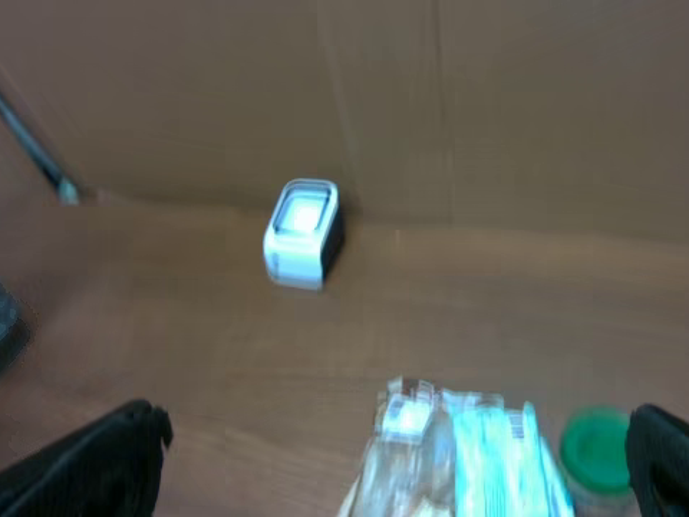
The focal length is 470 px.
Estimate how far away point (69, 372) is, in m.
0.602
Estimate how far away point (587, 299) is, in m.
0.580
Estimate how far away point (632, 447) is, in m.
0.095
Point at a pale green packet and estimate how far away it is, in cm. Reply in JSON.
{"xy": [510, 486], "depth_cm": 37.4}
